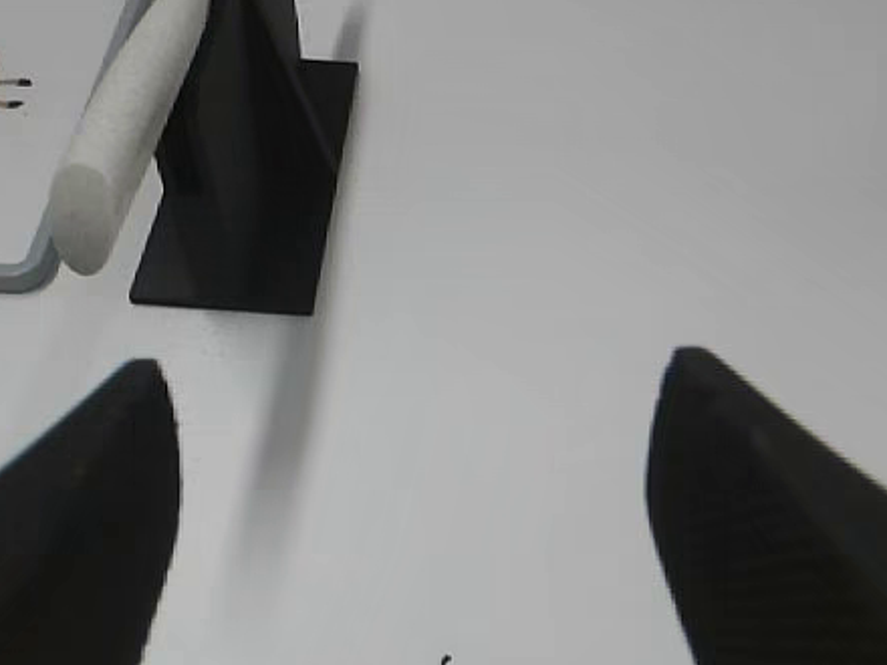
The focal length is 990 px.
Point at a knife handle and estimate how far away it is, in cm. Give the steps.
Location: (99, 172)
Edge pixels: (95, 92), (164, 121)
Size in the image = sqrt((164 - 95)^2 + (121 - 92)^2) = 75 px
Real size: about 2.1 cm
Depth = focal length * real size / size in the image = 990 * 2.1 / 75 = 27.7 cm
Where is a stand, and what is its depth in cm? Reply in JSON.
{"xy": [252, 142], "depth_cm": 41.9}
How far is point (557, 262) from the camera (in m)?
0.439
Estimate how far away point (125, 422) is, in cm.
10.3
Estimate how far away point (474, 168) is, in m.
0.473
